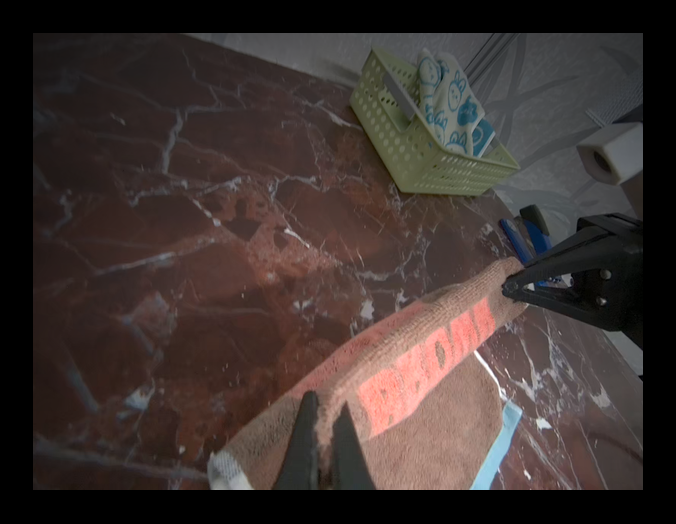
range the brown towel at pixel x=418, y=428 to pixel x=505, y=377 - 0.161 meters.
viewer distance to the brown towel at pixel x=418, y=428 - 0.202 meters.
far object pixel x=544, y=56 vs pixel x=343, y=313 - Pixel x=544, y=56.
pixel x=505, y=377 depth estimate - 0.301 meters.
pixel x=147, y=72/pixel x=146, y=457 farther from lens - Pixel x=147, y=72.
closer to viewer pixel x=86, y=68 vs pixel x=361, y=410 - Pixel x=361, y=410.
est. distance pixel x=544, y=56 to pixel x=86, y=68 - 0.808 meters.
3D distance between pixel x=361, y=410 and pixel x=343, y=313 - 0.109 meters.
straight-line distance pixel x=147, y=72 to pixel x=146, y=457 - 0.302 meters.
